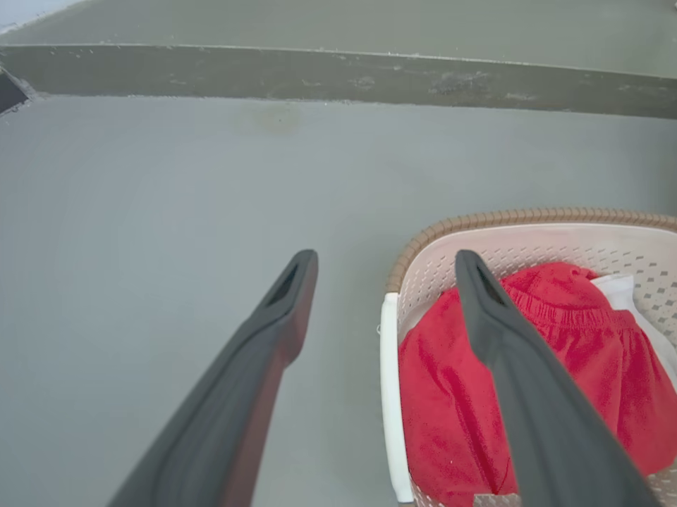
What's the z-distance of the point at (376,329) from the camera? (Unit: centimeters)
The depth is 36 cm.
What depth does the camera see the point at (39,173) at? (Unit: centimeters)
Roughly 43 cm.
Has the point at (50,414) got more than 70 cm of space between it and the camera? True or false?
False.
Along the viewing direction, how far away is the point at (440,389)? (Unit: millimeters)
Roughly 281 mm from the viewpoint.
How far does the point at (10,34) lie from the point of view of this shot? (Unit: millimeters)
Close to 415 mm.
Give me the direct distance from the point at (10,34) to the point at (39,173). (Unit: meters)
They're about 0.17 m apart.
